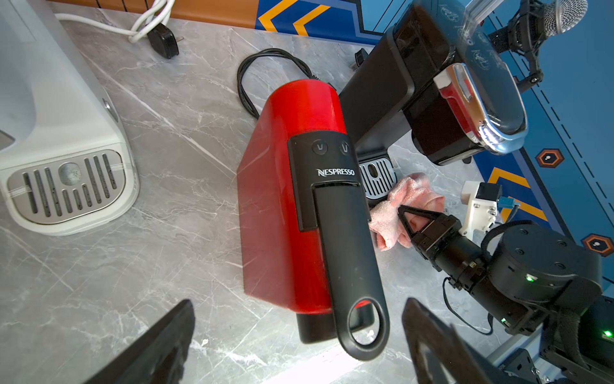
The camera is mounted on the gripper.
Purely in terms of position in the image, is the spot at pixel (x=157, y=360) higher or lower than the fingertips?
Lower.
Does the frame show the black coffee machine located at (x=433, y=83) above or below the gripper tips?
Above.
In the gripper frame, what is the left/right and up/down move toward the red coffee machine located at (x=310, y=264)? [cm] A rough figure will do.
1 cm right; 3 cm down.
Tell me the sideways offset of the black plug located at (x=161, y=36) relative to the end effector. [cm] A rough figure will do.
22 cm left.
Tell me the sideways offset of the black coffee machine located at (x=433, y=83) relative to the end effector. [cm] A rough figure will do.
15 cm right.
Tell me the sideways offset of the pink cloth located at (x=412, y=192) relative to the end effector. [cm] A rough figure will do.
20 cm right.
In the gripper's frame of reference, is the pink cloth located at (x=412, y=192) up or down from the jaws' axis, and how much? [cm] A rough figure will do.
9 cm down.
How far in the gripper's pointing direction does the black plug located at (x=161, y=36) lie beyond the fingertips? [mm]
336 mm.
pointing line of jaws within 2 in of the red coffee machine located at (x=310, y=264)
Yes.
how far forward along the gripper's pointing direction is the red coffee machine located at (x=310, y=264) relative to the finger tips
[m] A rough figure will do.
0.05 m.
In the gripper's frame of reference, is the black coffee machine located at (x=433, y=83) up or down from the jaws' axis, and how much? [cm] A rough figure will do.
8 cm up.
